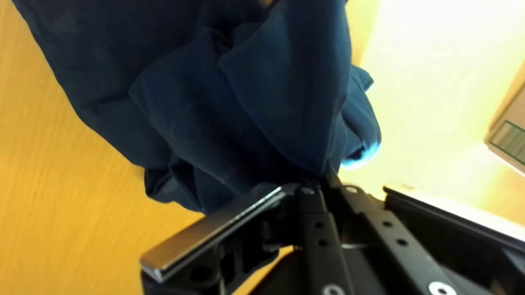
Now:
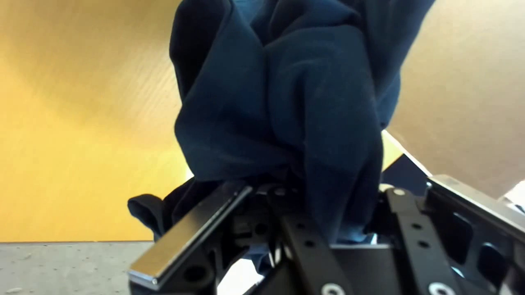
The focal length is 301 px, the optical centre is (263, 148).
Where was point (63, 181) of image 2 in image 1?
hidden
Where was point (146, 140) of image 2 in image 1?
hidden
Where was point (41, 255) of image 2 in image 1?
out of view
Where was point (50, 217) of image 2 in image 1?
hidden
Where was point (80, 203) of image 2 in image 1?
hidden
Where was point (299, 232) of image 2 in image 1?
on the gripper
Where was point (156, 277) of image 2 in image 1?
on the gripper
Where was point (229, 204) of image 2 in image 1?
on the gripper
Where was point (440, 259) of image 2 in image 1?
on the gripper
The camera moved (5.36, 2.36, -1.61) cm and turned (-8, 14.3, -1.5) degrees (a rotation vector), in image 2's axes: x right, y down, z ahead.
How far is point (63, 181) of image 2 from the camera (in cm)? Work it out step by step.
In image 1: hidden, so can't triangulate
Depth ~ 38.6 cm
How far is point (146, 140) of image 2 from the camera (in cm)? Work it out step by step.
In image 1: hidden, so can't triangulate
Depth ~ 40.1 cm
